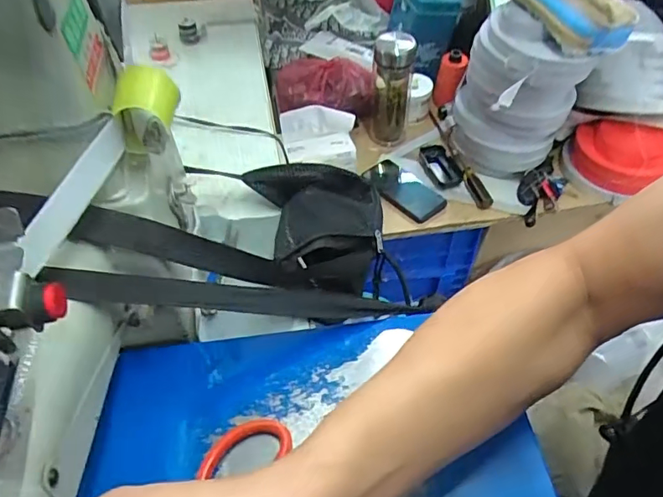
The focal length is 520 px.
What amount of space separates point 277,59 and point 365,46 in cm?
22.7

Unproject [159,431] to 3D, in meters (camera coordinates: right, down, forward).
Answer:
(-0.139, 0.148, 0.418)

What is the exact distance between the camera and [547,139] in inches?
38.04

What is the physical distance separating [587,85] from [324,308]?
0.800 m

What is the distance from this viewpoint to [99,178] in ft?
1.141

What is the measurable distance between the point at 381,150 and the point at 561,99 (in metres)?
0.347

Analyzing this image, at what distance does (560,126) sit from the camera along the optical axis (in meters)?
0.958

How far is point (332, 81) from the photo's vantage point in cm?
105.1

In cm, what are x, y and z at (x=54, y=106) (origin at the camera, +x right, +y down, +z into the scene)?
(-16.7, -8.5, 31.3)

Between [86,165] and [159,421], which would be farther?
[159,421]

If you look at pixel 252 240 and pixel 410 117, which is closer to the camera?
pixel 252 240

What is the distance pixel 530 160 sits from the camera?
98.8 centimetres

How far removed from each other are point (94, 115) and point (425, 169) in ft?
2.496

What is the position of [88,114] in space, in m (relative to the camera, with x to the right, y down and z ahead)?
(-0.154, -0.085, 0.330)

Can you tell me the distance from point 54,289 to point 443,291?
3.233 feet

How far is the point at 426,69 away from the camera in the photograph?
1.109 m

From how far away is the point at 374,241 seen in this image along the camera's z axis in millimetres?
520

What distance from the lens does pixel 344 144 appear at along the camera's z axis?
38.34 inches

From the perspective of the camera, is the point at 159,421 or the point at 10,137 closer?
the point at 10,137

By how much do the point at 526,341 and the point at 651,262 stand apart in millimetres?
83

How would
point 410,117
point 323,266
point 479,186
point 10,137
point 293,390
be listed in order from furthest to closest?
point 410,117 > point 479,186 > point 323,266 > point 293,390 > point 10,137

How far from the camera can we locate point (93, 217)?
34.8 cm

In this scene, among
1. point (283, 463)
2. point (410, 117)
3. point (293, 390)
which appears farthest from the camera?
point (410, 117)
